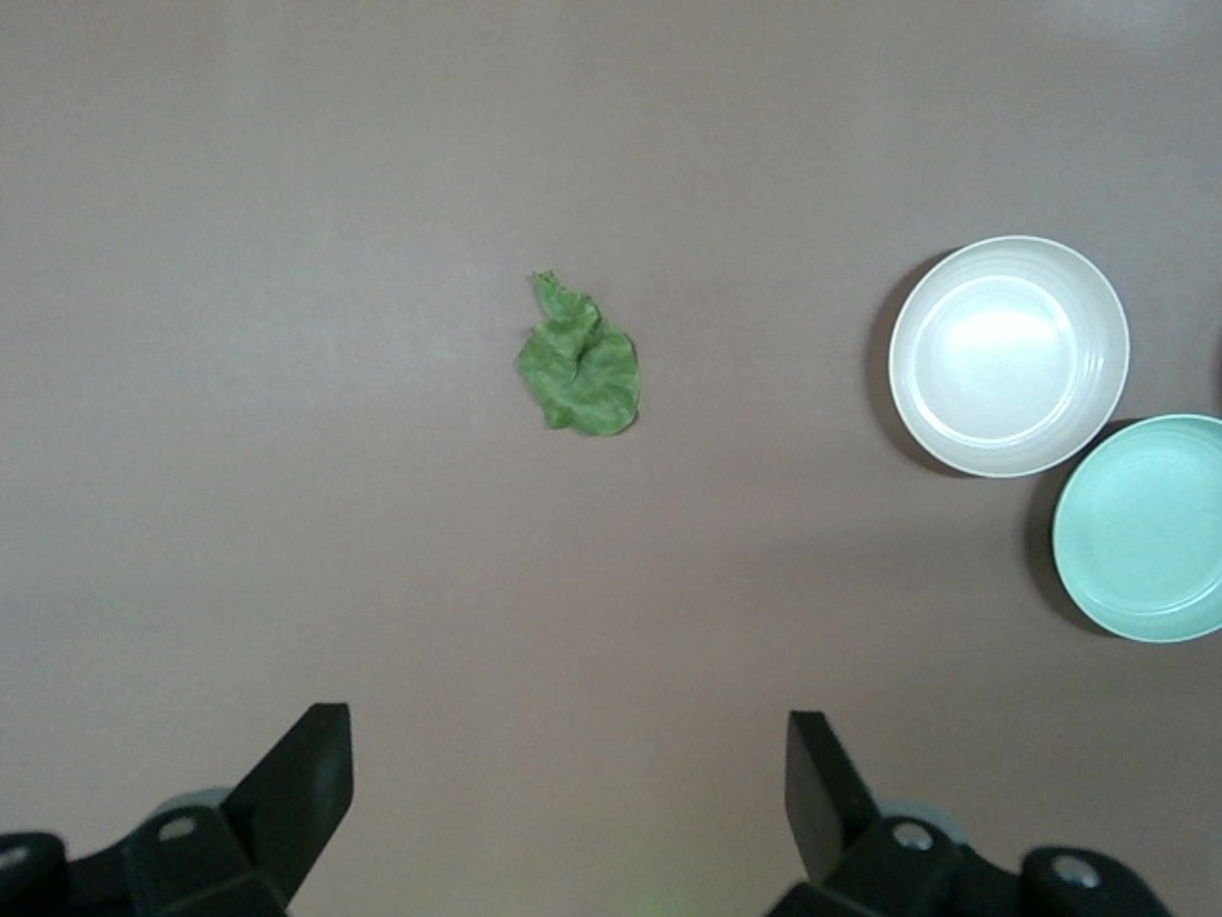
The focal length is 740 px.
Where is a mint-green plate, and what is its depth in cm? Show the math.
Pixel: (1148, 528)
Edge pixels: (1136, 423), (1136, 640)
Apparent size = 640 - 423 = 217 px
Real size ≈ 19.2 cm
Depth = focal length · real size / apparent size = 740 · 19.2 / 217 = 65.5 cm
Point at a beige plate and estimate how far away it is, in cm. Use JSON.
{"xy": [1009, 354], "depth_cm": 61.9}
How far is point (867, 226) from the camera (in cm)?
61.8
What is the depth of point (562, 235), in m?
0.62
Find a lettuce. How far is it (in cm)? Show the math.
Pixel: (581, 363)
Edge pixels: (570, 428), (593, 300)
Apparent size = √((593 - 570)² + (428 - 300)²) = 130 px
Real size ≈ 11.0 cm
Depth = focal length · real size / apparent size = 740 · 11.0 / 130 = 62.6 cm
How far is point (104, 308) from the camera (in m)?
0.64
